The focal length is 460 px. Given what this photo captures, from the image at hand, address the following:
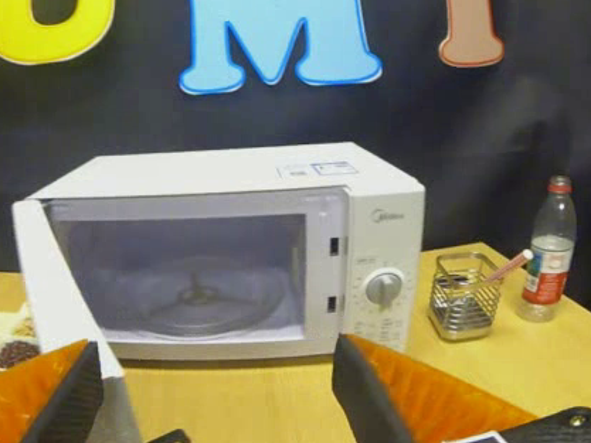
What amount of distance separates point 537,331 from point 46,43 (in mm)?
926

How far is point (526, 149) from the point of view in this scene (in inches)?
30.55

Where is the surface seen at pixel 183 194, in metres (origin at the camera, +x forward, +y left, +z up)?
(0.414, 0.102, 0.027)

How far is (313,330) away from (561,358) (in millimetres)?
313

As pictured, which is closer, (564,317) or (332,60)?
(564,317)

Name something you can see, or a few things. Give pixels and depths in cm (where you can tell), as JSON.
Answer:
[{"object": "plastic bottle", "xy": [549, 249], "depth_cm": 52.0}, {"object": "wire holder", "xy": [464, 296]}, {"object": "white microwave", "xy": [235, 252]}]

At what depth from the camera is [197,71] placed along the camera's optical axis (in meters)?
0.715

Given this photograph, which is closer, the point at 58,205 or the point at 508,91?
the point at 58,205

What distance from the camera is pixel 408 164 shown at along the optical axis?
0.792 meters

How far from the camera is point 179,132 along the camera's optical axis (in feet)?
2.445

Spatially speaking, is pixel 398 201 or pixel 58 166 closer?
pixel 398 201

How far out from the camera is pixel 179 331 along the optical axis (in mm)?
501

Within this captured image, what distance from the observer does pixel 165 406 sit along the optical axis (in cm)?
42.8

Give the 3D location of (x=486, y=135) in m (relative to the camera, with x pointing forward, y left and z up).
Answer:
(0.777, -0.351, 0.166)

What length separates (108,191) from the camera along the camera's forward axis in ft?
1.389

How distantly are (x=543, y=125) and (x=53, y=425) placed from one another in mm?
880

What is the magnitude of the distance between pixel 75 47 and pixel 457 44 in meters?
0.671

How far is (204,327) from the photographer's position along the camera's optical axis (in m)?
0.511
